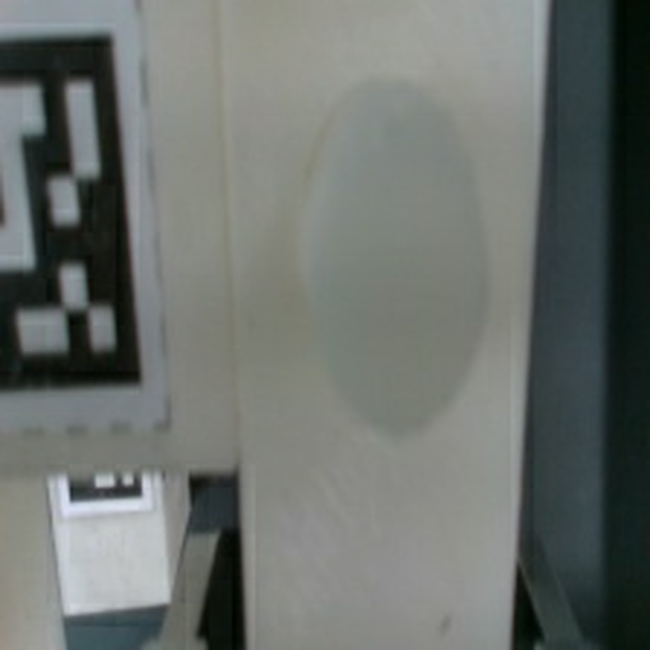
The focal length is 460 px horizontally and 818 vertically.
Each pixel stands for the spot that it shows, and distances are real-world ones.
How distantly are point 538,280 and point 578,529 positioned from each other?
5.5 centimetres

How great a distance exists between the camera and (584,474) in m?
0.16

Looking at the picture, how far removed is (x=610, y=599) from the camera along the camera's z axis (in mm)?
167

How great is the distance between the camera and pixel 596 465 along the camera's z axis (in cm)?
15.8

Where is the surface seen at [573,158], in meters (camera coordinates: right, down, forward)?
(0.075, -0.028, 0.142)

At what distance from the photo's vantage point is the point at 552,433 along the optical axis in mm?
156

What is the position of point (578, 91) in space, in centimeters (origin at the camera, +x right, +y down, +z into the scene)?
(7.5, -3.9, 13.9)

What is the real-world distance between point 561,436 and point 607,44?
7.1 cm

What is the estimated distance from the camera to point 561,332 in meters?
0.15

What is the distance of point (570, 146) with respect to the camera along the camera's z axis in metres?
0.14

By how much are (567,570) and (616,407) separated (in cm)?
3.7

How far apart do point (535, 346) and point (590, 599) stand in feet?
0.20

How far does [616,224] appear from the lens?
145 mm

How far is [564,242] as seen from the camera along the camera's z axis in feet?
0.48

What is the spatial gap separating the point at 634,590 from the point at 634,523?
0.02 metres

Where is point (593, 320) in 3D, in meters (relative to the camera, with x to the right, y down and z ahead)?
(0.086, 0.000, 0.150)

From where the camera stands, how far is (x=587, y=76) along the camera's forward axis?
0.14 meters

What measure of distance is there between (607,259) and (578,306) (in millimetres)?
12
